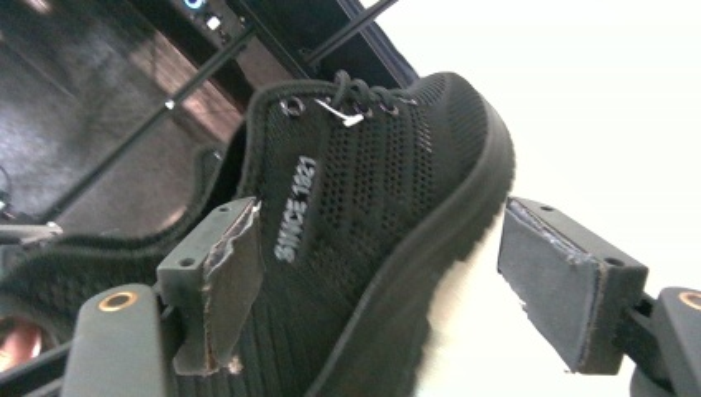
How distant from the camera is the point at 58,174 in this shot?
1026mm

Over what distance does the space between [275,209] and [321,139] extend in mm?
36

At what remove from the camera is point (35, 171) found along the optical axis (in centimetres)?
99.7

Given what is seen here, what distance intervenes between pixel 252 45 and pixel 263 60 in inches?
2.60

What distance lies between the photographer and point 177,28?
4.024 ft

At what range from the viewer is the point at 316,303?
0.129m

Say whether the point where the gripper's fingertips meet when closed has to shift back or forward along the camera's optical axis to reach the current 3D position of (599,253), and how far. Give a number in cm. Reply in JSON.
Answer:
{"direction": "back", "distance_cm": 4.3}

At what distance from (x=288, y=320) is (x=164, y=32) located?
1369mm

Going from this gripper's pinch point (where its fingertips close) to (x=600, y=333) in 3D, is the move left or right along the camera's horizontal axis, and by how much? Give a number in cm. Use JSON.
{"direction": "right", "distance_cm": 3.9}

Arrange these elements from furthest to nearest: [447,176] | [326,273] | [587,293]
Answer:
[447,176], [326,273], [587,293]

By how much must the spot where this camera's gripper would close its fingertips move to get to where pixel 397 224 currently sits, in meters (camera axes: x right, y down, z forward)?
(0.012, 0.005, 0.041)

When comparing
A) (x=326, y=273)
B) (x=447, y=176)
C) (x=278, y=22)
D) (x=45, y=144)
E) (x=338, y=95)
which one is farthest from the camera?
(x=278, y=22)

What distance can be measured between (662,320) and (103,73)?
1.373m

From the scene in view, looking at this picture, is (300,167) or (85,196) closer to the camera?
(300,167)

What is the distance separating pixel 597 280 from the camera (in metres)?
0.066

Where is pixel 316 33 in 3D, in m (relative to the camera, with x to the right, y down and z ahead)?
(-0.124, -0.611, 1.334)

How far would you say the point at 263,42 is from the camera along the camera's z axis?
131.2 centimetres

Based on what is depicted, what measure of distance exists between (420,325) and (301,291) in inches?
2.55

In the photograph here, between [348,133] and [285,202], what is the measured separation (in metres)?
0.044

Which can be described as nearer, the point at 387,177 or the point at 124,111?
the point at 387,177

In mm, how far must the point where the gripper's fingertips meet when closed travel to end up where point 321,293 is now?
39

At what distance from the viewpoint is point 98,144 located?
3.552 feet

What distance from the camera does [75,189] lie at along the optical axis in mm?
999

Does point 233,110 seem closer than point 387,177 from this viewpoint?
No

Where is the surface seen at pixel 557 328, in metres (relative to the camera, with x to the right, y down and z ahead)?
(0.044, 0.028, 0.076)

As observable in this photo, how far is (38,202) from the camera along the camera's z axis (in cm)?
99.6

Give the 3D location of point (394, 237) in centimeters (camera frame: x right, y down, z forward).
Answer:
(1.9, 1.6, 15.1)
